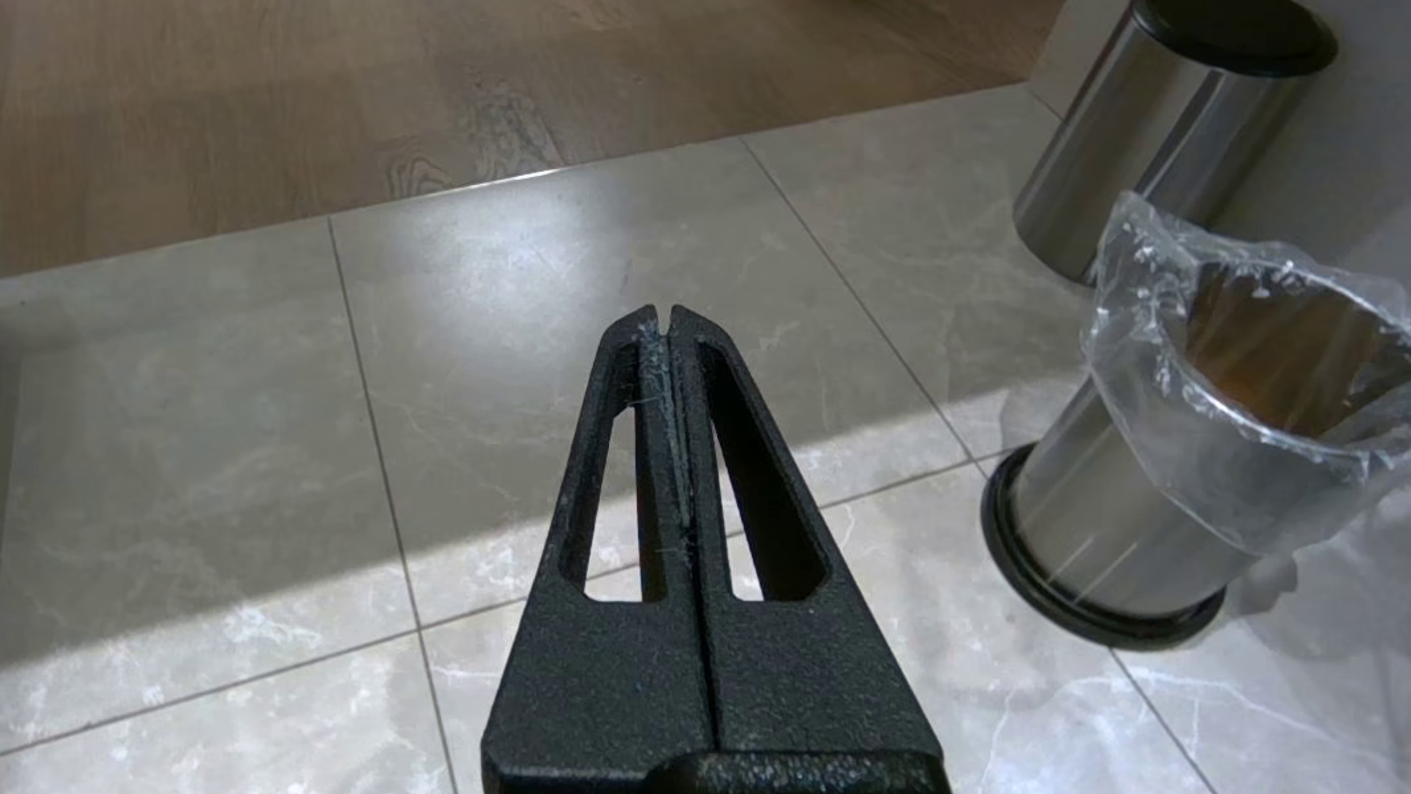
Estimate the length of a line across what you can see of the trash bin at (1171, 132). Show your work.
Physical size: about 21.0 cm
Opposite edges: (1091, 72), (1238, 183)
Size in the image = sqrt((1238 - 1091)^2 + (183 - 72)^2) = 184 px
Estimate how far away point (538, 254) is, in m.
1.131
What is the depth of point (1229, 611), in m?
0.821
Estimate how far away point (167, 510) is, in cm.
86.9
